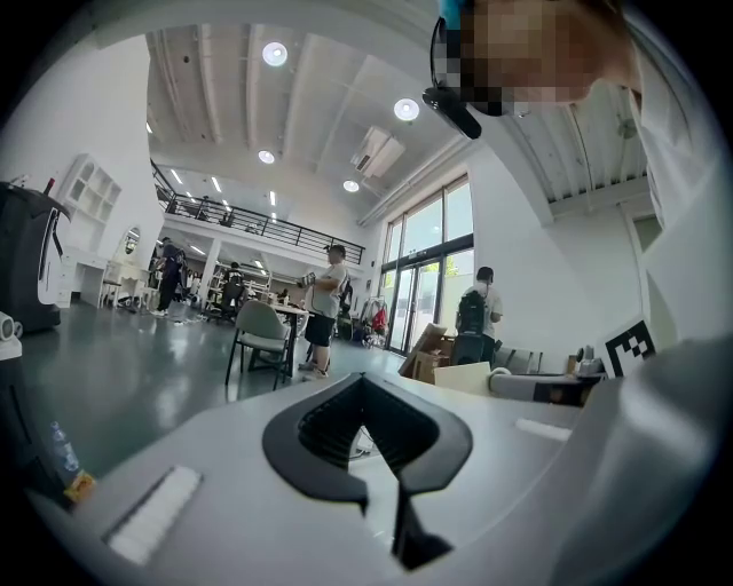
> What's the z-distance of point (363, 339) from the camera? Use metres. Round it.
5.1
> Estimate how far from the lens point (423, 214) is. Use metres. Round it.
4.8
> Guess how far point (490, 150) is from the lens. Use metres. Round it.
2.5
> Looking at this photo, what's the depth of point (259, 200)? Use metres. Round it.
5.9
